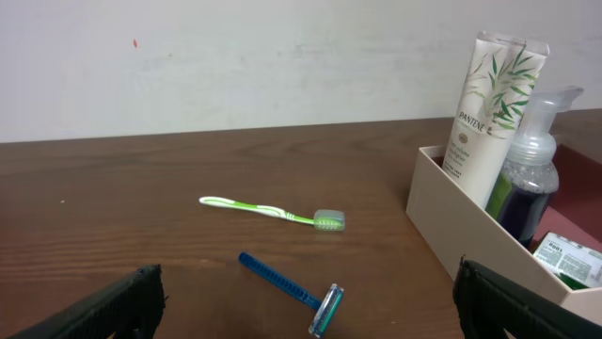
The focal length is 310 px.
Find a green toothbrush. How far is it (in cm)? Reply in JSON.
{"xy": [329, 219], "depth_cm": 35.6}
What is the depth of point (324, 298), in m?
0.264
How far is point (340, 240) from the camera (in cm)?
34.4
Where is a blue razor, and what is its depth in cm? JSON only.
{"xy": [324, 306], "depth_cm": 25.9}
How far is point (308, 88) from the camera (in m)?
0.585
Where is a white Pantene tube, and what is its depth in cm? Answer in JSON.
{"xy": [509, 57], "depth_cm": 23.5}
